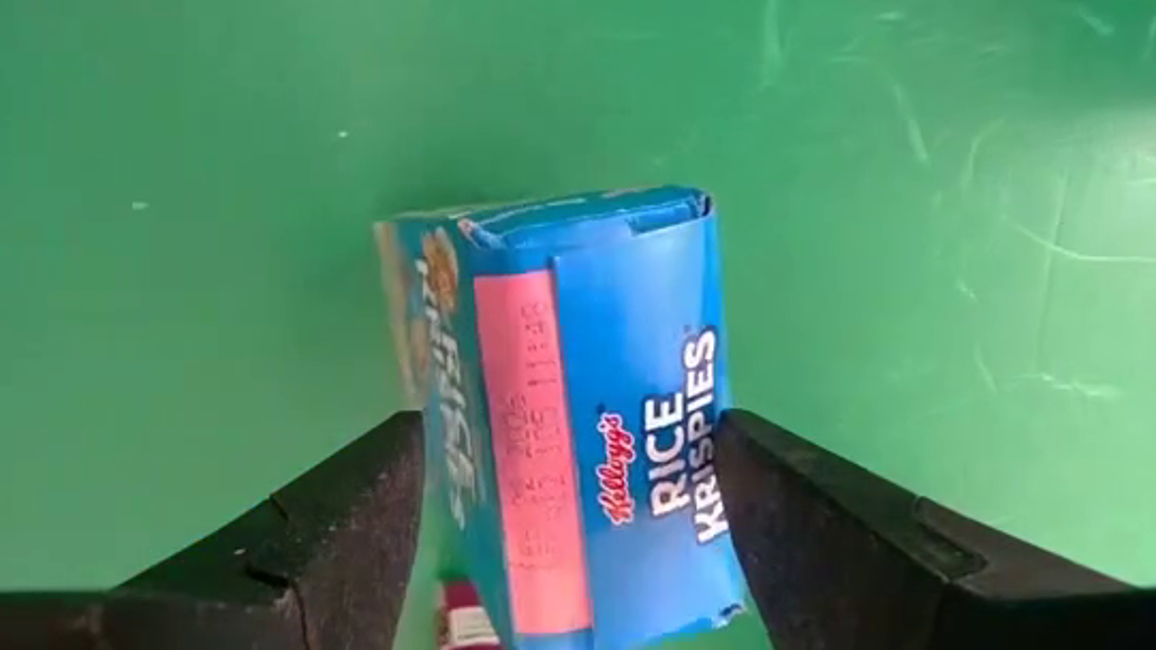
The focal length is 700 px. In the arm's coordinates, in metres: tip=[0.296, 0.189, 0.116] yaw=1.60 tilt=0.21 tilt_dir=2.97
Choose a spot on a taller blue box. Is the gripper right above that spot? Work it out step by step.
Taller blue box: at (556, 291)
Going straight down, the gripper lands at: (587, 446)
Offset right in the picture ~ -0.006 m
Offset up in the picture ~ 0.026 m
Picture right, in the arm's axes = (cos(yaw), sin(yaw)) = (cos(1.60), sin(1.60)) = (-0.029, 1.000)
Picture up, in the arm's axes = (-sin(yaw), cos(yaw)) = (-1.000, -0.029)
Move = offset right * picture right + offset up * picture up = -0.006 * (-0.029, 1.000) + 0.026 * (-1.000, -0.029) = (-0.026, -0.007) m
Target = tip + move = (0.296, 0.189) + (-0.026, -0.007) = (0.270, 0.182) m
Distance to move = sqrt((-0.026)**2 + (-0.007)**2) = 0.027 m
Lined up (within 0.02 m)? 0.027 >= 0.02, so no
